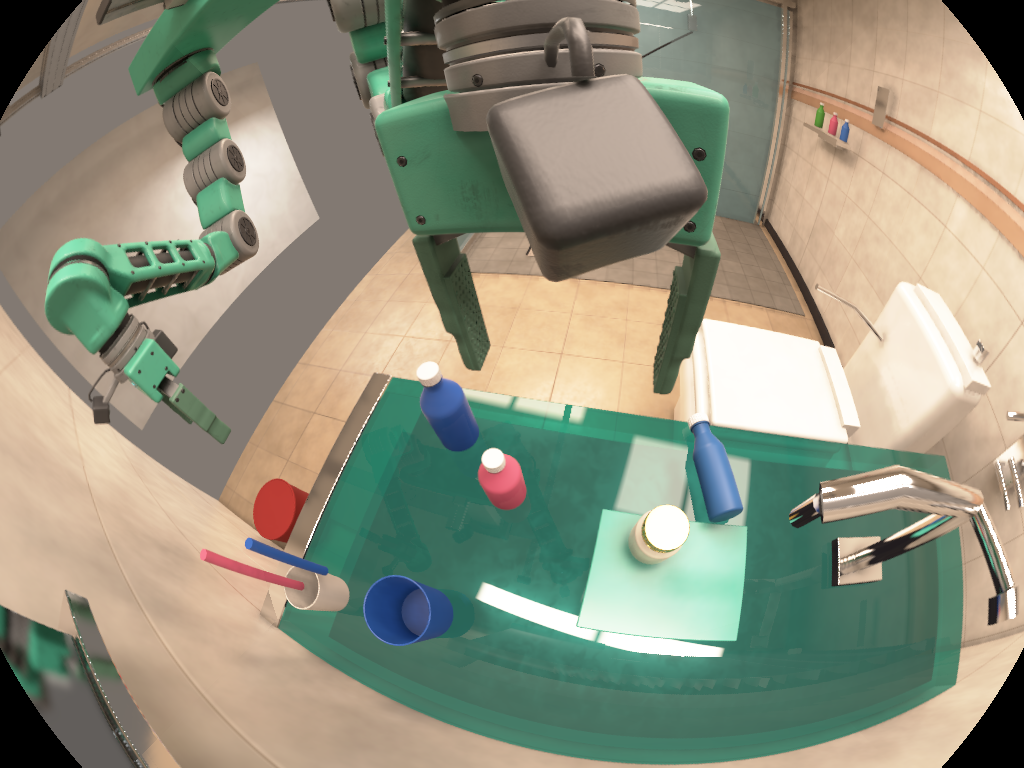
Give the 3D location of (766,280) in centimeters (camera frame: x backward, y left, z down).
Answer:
(-207.5, -194.4, -79.1)

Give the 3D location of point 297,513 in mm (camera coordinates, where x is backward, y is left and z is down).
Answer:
(-1205, 907, 548)

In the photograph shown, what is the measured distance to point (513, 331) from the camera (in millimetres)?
2051

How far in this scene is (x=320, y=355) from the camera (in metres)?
2.197

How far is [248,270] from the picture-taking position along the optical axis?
3236mm

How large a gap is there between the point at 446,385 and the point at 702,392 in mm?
802

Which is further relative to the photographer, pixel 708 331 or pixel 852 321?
pixel 852 321

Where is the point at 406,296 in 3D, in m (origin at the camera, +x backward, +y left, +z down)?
(-2.444, 0.784, -0.650)

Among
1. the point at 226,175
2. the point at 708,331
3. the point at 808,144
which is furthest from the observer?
the point at 808,144

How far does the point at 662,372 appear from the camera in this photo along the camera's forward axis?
0.546ft

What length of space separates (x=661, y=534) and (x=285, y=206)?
5.144 metres

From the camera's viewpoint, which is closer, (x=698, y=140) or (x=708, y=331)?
(x=698, y=140)

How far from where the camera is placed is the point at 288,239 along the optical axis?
3.720 meters

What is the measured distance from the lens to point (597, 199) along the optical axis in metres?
0.035

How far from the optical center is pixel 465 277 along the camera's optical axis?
17.0cm

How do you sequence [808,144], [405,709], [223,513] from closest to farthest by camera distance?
[405,709]
[223,513]
[808,144]

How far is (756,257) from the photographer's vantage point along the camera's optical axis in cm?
226.1

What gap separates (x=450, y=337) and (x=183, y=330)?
3209 millimetres

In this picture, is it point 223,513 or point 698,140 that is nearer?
point 698,140

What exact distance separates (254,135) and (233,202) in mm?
4378

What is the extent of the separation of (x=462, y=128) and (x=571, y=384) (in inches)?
67.31

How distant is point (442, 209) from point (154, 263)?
1.411ft

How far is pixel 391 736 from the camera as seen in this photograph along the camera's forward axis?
227 millimetres
